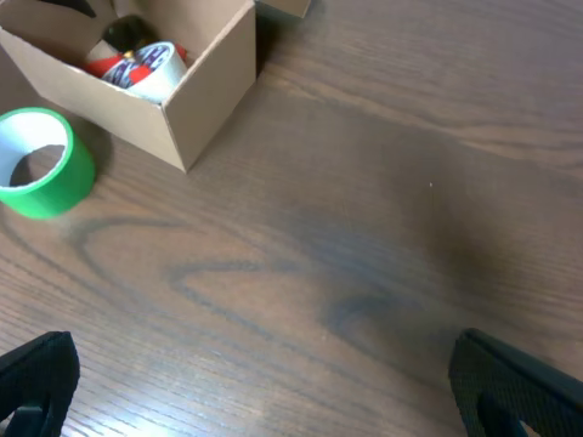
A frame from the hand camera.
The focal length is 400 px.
Input: Relative to where the hand is now, is the green tape roll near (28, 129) left or right?
Output: Confirmed: left.
Input: what's the side-to-side gap from the fingers to the box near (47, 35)
Output: My estimate is 21.1 cm left.
Input: How much reach is still needed along the approach axis to get level with the box?
Output: Something like 34.7 cm.
Input: What's the approach distance from the fingertips to the green tape roll?
Output: Around 29.3 cm to go.
Input: How far vertically does the box sit from the gripper's forward line, in the gripper's own frame?
Output: Offset is 7.4 cm up.
